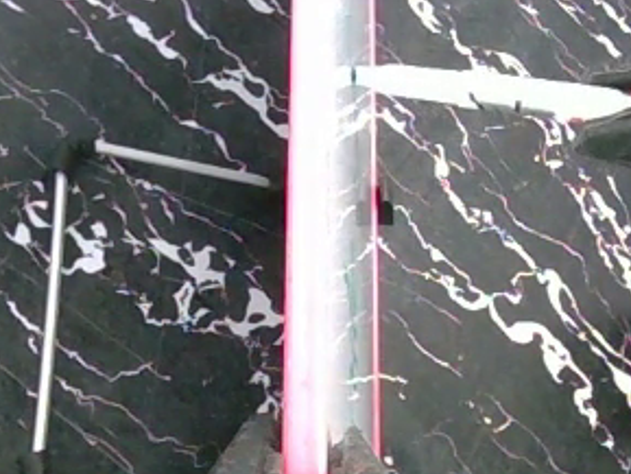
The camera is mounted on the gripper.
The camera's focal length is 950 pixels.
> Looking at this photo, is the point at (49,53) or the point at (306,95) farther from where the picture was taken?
The more distant is the point at (49,53).
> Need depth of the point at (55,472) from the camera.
Around 356 mm.
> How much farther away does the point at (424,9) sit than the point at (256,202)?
About 127 mm further away.
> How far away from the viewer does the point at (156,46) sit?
About 458 mm.
